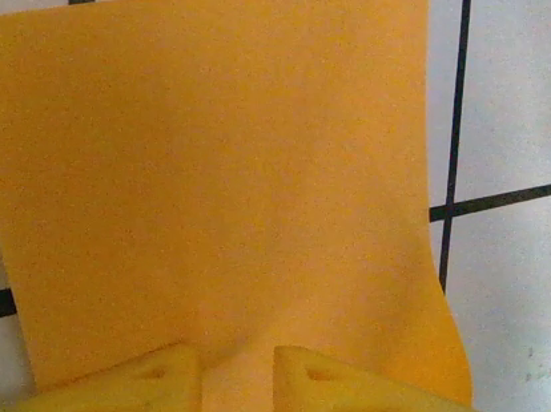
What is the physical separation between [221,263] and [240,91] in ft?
0.10

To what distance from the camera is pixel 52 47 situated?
0.07 meters

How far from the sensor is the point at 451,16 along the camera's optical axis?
13.0cm

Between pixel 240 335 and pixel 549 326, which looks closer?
pixel 240 335

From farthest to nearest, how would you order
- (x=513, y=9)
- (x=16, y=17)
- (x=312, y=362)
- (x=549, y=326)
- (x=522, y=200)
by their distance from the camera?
1. (x=549, y=326)
2. (x=522, y=200)
3. (x=513, y=9)
4. (x=312, y=362)
5. (x=16, y=17)

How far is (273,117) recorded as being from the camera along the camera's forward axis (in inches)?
3.79

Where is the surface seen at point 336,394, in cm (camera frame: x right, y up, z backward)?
(0.8, -2.5, -7.4)

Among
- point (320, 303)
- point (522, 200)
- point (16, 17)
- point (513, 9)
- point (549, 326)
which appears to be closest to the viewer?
point (16, 17)

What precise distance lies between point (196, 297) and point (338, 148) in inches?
1.66

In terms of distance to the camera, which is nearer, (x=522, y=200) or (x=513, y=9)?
(x=513, y=9)

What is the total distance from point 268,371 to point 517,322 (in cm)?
11.3

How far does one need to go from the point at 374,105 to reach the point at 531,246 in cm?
10.0

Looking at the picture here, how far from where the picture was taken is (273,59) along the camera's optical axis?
3.70 inches

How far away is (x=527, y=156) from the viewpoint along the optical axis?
17.1cm

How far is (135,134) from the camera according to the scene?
0.08 metres

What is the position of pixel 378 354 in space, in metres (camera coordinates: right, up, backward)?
(0.025, -0.036, -0.132)

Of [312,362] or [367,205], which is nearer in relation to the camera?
[312,362]

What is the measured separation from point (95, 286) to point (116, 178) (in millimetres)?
17

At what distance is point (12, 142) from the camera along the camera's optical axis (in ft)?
0.22

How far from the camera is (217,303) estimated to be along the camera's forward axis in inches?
3.77

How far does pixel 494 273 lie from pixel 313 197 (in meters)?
0.09

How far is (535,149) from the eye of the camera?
0.569 feet

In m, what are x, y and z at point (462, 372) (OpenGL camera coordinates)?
(0.054, -0.049, -0.162)
